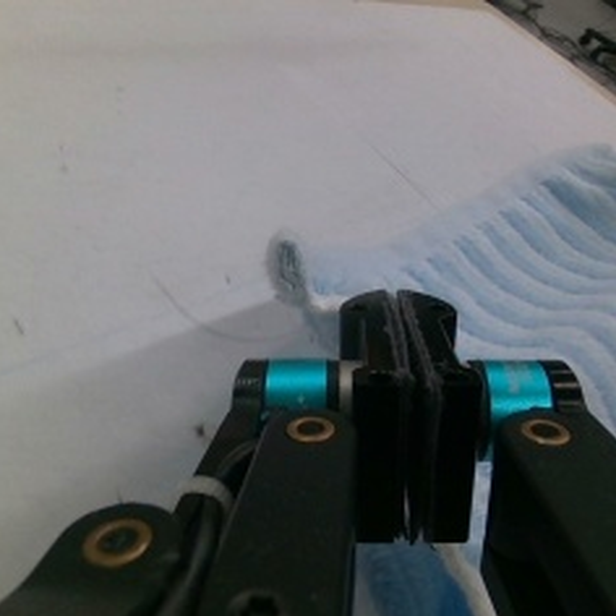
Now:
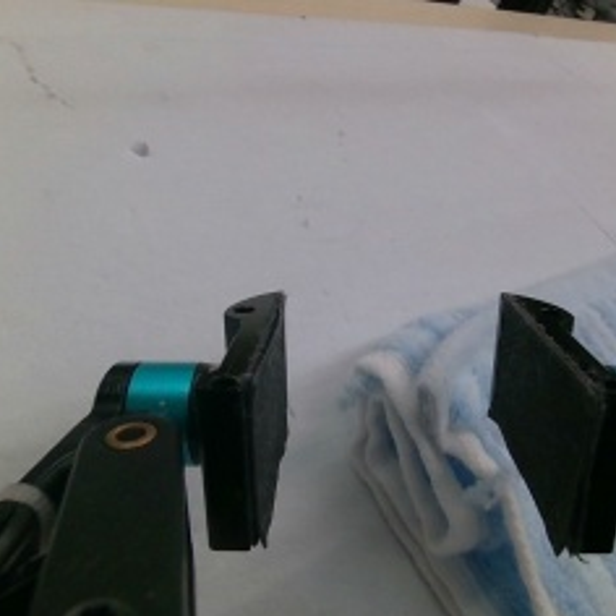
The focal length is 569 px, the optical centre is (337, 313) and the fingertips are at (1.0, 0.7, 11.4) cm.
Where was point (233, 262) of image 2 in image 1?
out of view
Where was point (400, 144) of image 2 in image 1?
[185, 97]
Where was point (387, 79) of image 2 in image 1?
[180, 40]
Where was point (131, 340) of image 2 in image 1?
out of view
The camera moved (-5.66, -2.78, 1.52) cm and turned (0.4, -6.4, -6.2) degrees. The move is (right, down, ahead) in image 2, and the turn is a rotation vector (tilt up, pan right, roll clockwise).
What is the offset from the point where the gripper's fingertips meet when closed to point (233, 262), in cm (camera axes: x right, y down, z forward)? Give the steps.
Same point in image 1: out of view, so can't triangulate
Depth by eye ≈ 17.2 cm
Right of the camera = (x − centre x) × depth ÷ focal length = (233 − 337) × 17.2 ÷ 569 = -3.1 cm
Down from the camera = (y − centre y) × depth ÷ focal length = (262 − 313) × 17.2 ÷ 569 = -1.5 cm
From the fingertips = (right, down, depth) − fingertips = (-3.1, -1.5, 17.2) − (1.0, 0.7, 11.4) = (-4.1, -2.2, 5.8) cm
If I closed now, would that point be between the fingertips? no
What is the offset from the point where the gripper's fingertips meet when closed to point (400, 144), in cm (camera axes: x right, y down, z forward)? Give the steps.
Same point in image 1: (185, 97)
Lens distortion: small
Without the rotation = (185, 97) rotated by (-0.4, 6.4, 6.2) degrees = (275, 95)
Shift in x = 275 − 400 = -125 px
Pixels from centre = 275 − 337 = -62 px
Depth = (focal length × move right − pixels from centre × move ahead) ÷ shift = (569 × (-5.66) − (-62) × 1.52) ÷ (-125) = (-3220.54 − (-94.24)) ÷ (-125) = -3126.3 ÷ (-125) = 25.0 cm
Right of the camera = (x − centre x) × depth ÷ focal length = (400 − 337) × 25.0 ÷ 569 = 2.8 cm
Down from the camera = (y − centre y) × depth ÷ focal length = (144 − 313) × 25.0 ÷ 569 = -7.4 cm
From the fingertips = (right, down, depth) − fingertips = (2.8, -7.4, 25.0) − (1.0, 0.7, 11.4) = (1.8, -8.1, 13.6) cm
If I closed now, would that point be between the fingertips? no
